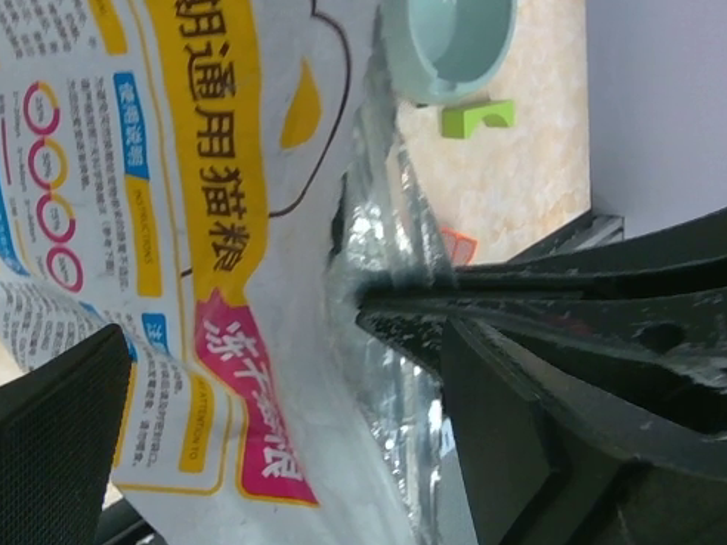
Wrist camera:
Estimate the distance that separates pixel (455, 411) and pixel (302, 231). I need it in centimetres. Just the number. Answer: 6.2
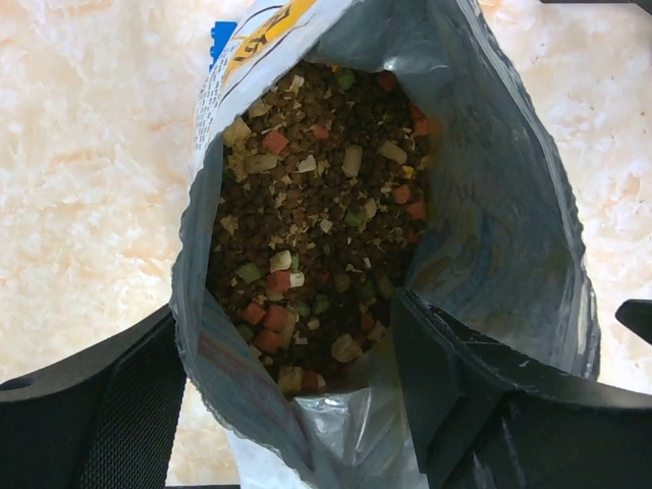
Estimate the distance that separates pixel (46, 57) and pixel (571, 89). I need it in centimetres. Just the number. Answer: 50.2
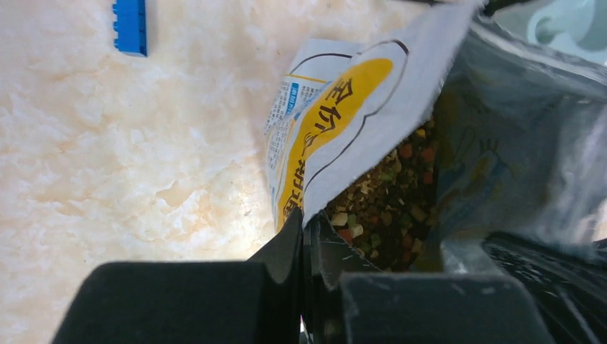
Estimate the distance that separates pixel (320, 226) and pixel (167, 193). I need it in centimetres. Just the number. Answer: 31.1
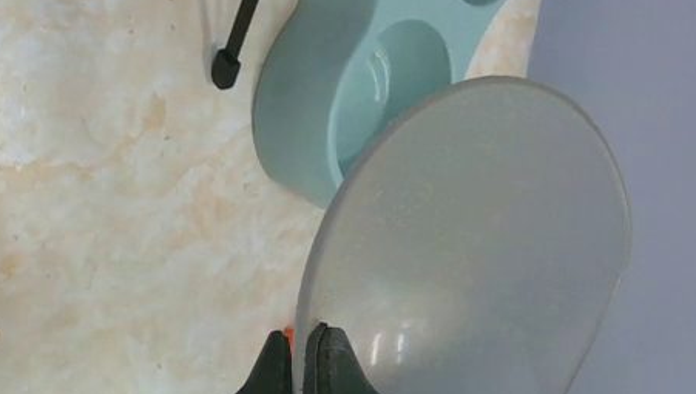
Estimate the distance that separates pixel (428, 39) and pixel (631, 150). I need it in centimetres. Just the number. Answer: 32.7
